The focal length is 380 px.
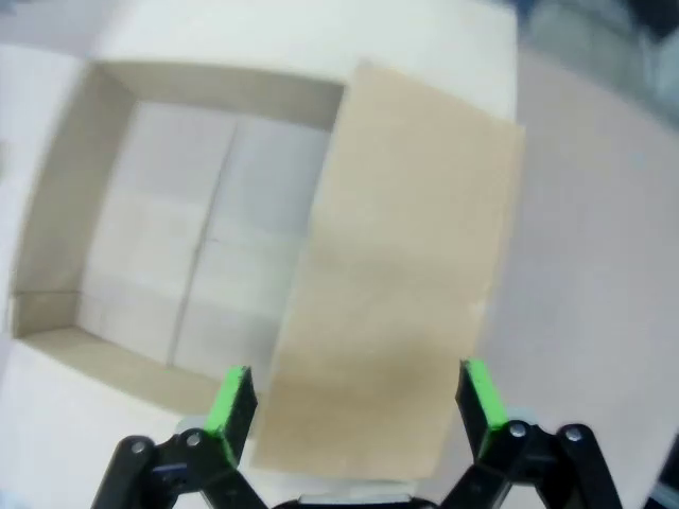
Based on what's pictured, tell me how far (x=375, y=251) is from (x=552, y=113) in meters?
0.282

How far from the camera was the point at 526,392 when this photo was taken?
1.071 ft

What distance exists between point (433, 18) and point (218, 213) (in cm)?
25.3

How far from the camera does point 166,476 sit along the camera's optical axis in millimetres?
84

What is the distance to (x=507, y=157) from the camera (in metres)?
0.226

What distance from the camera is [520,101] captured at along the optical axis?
13.26 inches

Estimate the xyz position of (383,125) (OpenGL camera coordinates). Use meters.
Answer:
(0.024, 0.078, -0.205)

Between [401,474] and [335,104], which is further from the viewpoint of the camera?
[335,104]

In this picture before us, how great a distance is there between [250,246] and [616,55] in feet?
5.957

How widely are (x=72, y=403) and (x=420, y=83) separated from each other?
0.461 meters

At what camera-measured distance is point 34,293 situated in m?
0.265

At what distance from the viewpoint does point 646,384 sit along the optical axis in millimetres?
321

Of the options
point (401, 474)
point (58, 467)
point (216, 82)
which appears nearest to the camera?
point (401, 474)

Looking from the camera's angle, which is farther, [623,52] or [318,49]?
[623,52]

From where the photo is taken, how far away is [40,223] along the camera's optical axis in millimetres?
258

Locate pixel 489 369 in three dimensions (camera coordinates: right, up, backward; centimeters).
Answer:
(13.8, -9.8, -32.9)

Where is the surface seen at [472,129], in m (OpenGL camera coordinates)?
(0.082, 0.083, -0.219)

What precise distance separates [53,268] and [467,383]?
35.0cm

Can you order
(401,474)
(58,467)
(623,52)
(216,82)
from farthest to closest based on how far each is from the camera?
(623,52)
(58,467)
(216,82)
(401,474)

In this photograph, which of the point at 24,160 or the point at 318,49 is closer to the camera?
the point at 318,49

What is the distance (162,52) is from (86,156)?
0.393 ft

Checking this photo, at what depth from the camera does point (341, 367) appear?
20.3 centimetres

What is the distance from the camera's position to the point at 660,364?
320 millimetres
